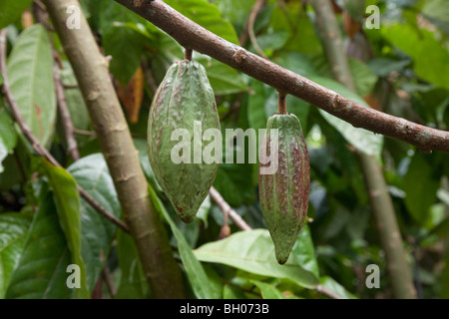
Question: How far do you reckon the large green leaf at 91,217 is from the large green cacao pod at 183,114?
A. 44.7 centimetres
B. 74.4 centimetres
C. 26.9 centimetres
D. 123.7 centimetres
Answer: A.

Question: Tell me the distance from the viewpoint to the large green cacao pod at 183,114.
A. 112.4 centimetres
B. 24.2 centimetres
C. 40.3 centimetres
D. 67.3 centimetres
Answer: D.

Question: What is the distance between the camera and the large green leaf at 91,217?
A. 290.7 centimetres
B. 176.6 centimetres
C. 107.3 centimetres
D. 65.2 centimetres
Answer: C.

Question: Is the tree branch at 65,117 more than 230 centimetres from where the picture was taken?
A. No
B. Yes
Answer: A.

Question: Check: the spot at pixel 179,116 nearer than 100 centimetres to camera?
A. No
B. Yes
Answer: B.

